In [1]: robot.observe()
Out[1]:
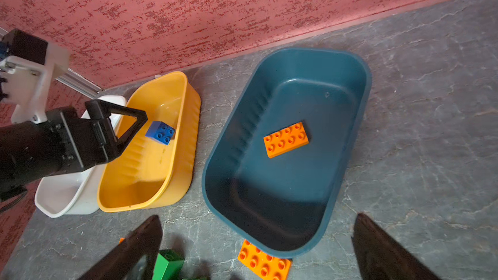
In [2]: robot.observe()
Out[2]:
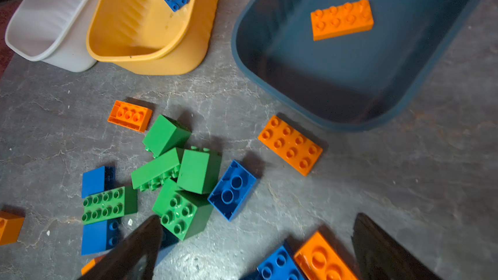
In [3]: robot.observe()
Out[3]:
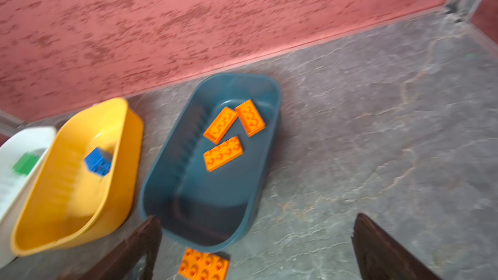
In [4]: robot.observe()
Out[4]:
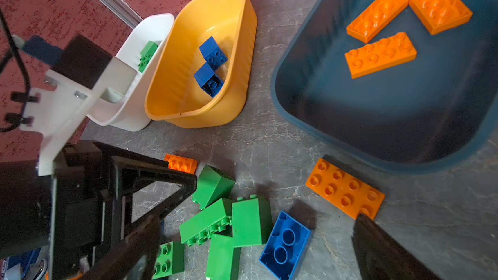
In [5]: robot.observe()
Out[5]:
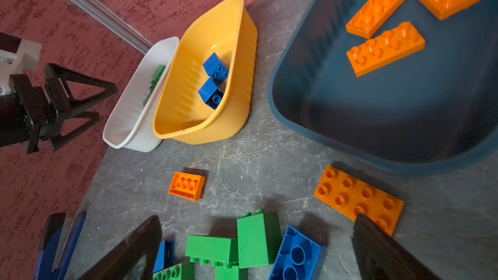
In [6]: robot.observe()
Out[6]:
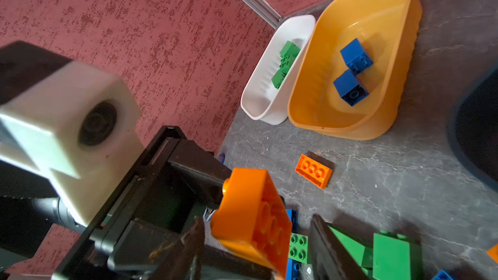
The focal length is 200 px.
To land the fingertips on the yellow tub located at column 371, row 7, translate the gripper 21.0 centimetres right, 9.2 centimetres up and 32.4 centimetres forward.
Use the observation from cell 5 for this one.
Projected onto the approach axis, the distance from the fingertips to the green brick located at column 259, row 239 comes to 5.0 centimetres.
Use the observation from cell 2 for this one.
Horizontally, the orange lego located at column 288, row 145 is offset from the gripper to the right.
